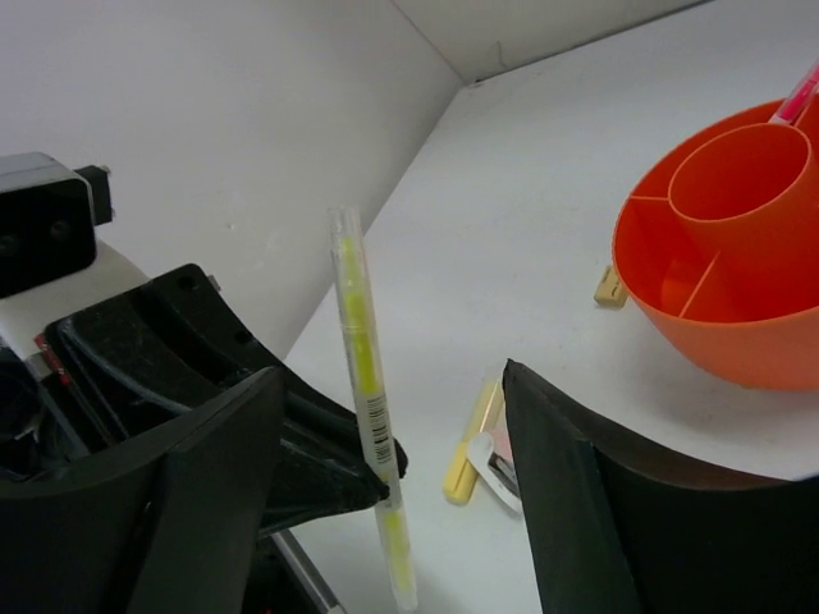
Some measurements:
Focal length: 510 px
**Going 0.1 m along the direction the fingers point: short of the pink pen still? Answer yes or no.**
yes

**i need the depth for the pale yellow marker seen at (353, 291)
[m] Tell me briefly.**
The pale yellow marker seen at (353, 291) sits about 0.134 m away.

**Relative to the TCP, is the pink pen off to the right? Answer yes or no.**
yes

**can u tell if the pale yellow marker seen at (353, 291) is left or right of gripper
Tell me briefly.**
Left, no doubt.

